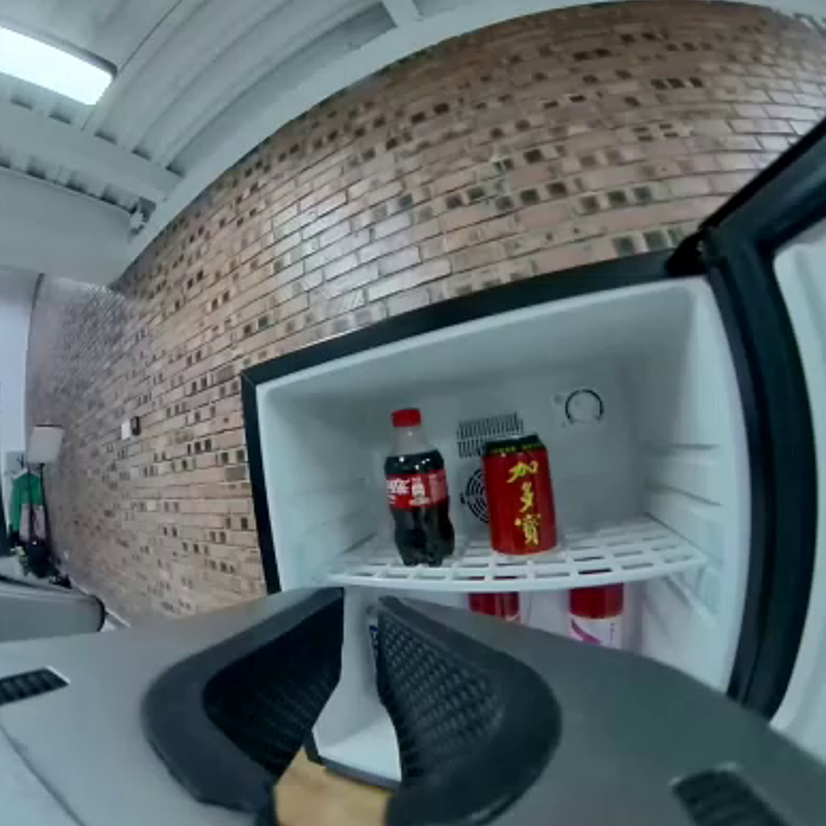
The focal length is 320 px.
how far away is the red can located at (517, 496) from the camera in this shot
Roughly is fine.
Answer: 27 cm.
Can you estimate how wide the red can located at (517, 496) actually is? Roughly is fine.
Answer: 6 cm.
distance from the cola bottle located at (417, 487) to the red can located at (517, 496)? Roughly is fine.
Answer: 9 cm.
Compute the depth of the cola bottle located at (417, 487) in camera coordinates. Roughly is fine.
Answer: 30 cm.
